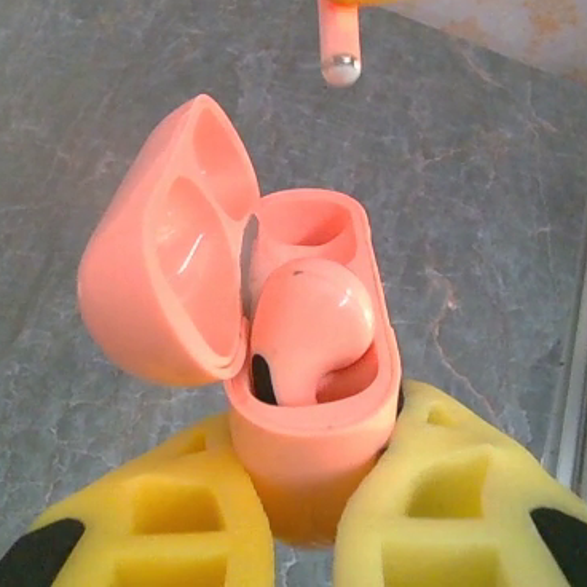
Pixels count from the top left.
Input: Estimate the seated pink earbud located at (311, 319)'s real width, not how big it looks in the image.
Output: It's about 0.015 m across.
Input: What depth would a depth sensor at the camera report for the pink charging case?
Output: It's roughly 0.074 m from the lens.
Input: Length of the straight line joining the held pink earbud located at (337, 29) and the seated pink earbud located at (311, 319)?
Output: Around 0.042 m, point to point.
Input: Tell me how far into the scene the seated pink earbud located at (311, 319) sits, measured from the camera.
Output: The camera is 0.073 m from the seated pink earbud located at (311, 319).
